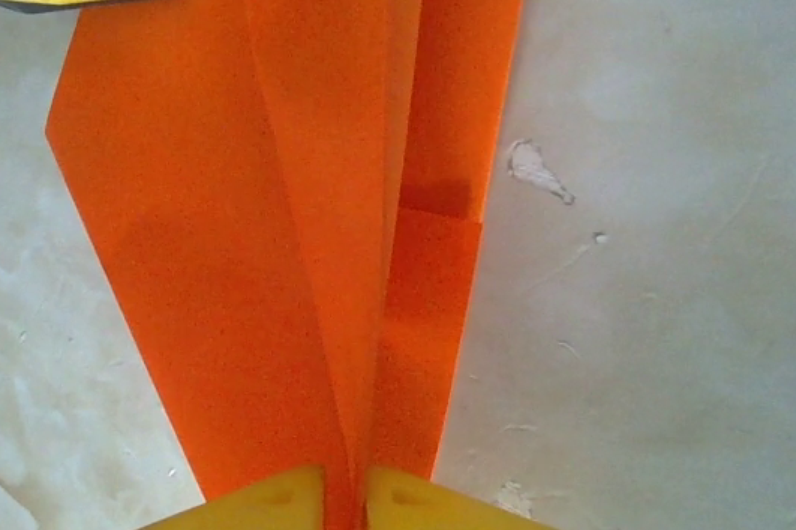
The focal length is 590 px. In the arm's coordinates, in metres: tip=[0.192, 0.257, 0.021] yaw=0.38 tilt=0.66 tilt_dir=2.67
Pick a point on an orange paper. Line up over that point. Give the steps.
Orange paper: at (272, 139)
Where the gripper would land: (376, 472)
Error right in the image ≈ -0.021 m
Error up in the image ≈ 0.062 m
Image right, in the arm's axes = (cos(yaw), sin(yaw)) = (cos(0.38), sin(0.38)) = (0.929, 0.371)
Image up, in the arm's axes = (-sin(yaw), cos(yaw)) = (-0.371, 0.929)
Move = error right × image right + error up × image up = -0.021 × (0.929, 0.371) + 0.062 × (-0.371, 0.929) = (-0.043, 0.050) m
Target = tip + move = (0.192, 0.257) + (-0.043, 0.050) = (0.149, 0.307) m
Distance to move = √((-0.043)² + 0.050²) = 0.066 m
Already lined up (within 0.02 m)? 0.066 ≥ 0.02, so no
